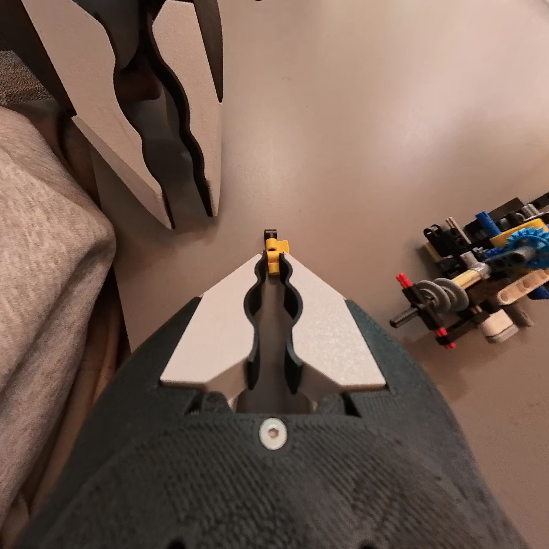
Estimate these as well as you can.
If I'm looking through this camera, how far away is the spot at (286, 4)?
about 23.3 cm
The spot at (469, 304) vs the spot at (16, 65): is the first one farther from the camera?
no
Is the spot at (101, 187) further back in the scene than the spot at (407, 46)?
no
Compute the depth of the spot at (504, 191) in camera coordinates.
about 18.7 cm
How far would I have to move to get from the spot at (407, 46) to the spot at (16, 65) in a straight line?
about 144.3 cm
